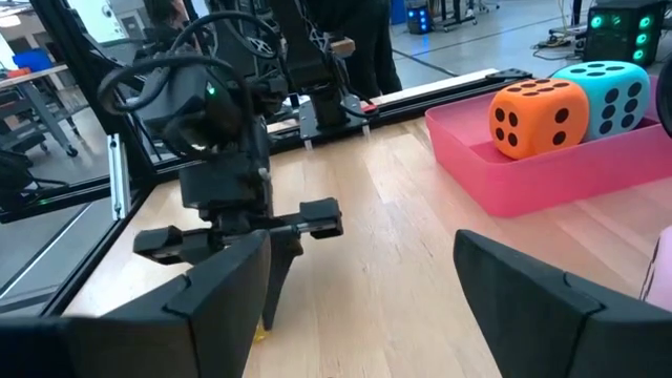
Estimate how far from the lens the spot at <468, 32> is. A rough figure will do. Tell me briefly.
I'd say 4.5 metres.
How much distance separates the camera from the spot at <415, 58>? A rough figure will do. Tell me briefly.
4.0 metres, roughly.
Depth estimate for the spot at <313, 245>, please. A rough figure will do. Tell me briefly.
I'd estimate 0.4 metres.
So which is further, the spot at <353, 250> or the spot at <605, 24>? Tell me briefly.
The spot at <605, 24> is the farther one.
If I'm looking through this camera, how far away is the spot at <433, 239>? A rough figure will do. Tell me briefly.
Roughly 0.3 metres from the viewpoint.
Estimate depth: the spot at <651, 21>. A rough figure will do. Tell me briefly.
Close to 2.6 metres.
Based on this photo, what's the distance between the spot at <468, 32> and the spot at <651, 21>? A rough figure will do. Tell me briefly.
About 2.2 metres apart.
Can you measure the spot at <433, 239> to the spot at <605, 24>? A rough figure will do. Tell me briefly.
~3.6 metres
